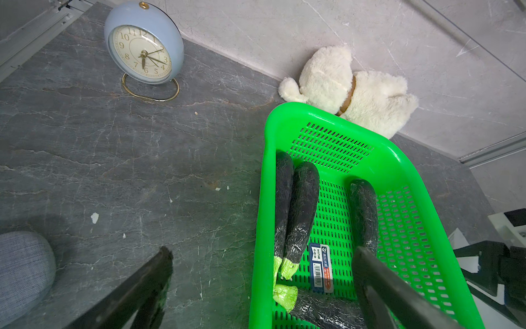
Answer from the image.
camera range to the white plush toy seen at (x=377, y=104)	36.7 cm
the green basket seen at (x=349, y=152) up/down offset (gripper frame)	down by 4.5 cm
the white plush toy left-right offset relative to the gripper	right by 22.8 cm
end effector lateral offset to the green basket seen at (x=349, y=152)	right by 14.7 cm
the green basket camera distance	30.9 cm
